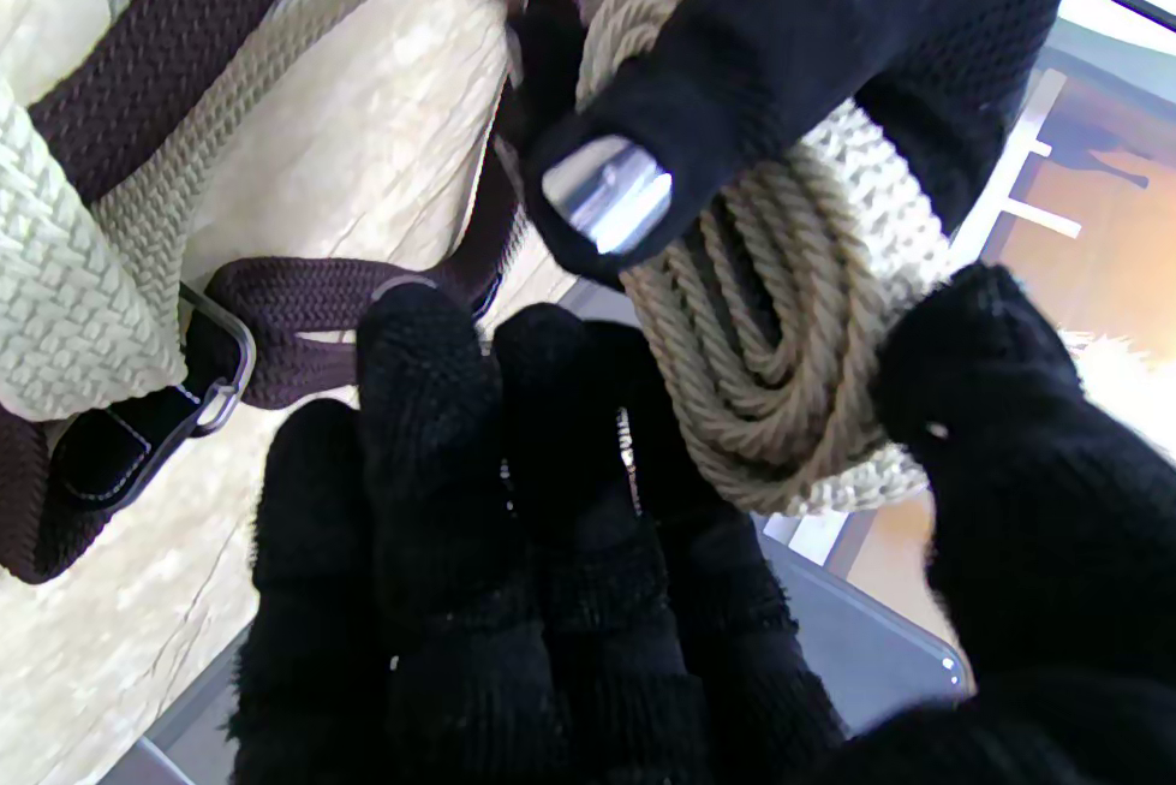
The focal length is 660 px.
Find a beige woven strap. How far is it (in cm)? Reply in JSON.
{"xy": [825, 212], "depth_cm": 10.1}
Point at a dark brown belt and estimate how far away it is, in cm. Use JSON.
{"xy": [174, 61], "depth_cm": 15.9}
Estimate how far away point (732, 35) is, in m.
0.09
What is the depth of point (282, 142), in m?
0.23
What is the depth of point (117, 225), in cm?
18.7
